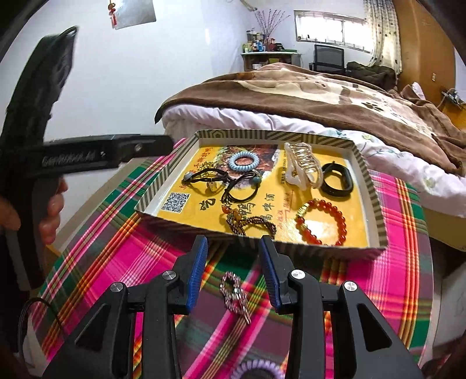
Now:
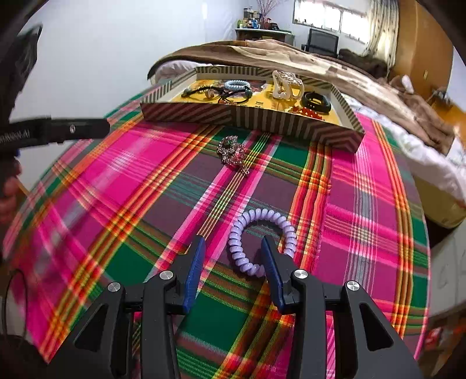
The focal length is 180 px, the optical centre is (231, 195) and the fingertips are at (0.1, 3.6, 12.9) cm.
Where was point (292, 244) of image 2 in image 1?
out of view
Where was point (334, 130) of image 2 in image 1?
[353, 252]
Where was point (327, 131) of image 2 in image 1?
[344, 253]
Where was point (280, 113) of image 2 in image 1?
[290, 244]
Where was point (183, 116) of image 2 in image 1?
[184, 231]
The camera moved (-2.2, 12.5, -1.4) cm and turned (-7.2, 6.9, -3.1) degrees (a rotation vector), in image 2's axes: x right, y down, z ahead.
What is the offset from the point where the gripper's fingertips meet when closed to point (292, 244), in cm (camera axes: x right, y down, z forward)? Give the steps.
In image 1: out of view, so can't triangulate
Depth by eye ~ 12.3 cm
Right of the camera ~ 4.4 cm
Down from the camera ~ 3.6 cm
From the fingertips = (right, down, depth) - fingertips = (4.4, 3.6, 12.3) - (0.1, 3.6, 12.9) = (4.3, 0.0, -0.6) cm
Between the fingers? maybe
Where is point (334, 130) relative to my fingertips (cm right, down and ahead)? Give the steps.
In image 1: (353, 252)
Lens distortion: too large to triangulate
Depth by eye ~ 18.5 cm
Right of the camera ~ 12.8 cm
Down from the camera ~ -8.0 cm
From the fingertips = (right, down, depth) - fingertips = (12.8, -8.0, 18.5) - (0.1, 3.6, 12.9) = (12.7, -11.6, 5.6) cm
Between the fingers? no
